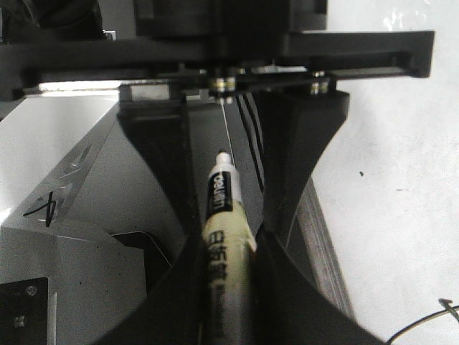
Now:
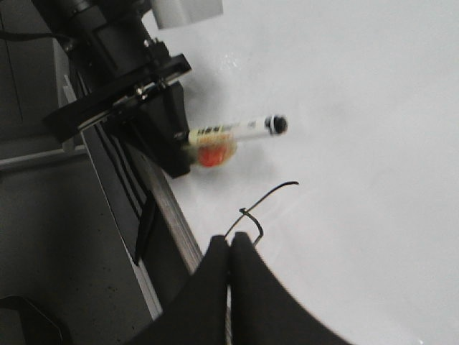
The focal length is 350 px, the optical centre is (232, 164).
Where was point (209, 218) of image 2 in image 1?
[381, 278]
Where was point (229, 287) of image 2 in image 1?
on the gripper
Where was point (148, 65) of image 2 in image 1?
moved
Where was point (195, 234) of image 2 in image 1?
[355, 294]
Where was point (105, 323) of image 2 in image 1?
hidden
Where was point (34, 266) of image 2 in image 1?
[161, 205]
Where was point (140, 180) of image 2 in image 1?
hidden
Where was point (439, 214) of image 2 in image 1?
out of view
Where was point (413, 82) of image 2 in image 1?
out of view
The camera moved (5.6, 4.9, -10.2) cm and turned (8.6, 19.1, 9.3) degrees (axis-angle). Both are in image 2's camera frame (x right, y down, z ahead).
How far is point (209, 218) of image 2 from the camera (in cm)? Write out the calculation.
In image 1: (381, 278)
Lens distortion: small
Without the rotation = (381, 278) rotated by (-8.6, -19.1, -9.3) degrees = (280, 310)
Parallax in y = 310 − 218 = 92 px
Pixels from centre = 310 − 164 = 146 px
Depth = (focal length × move down − pixels from centre × move ahead) / parallax = (350 × 4.9 − 146 × (-10.2)) / 92 = (1715 − (-1489.2)) / 92 = 3204.2 / 92 = 34.8 cm
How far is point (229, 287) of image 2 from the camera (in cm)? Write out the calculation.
In image 1: it moves with the camera, so can't triangulate
Depth by eye ≈ 8.9 cm
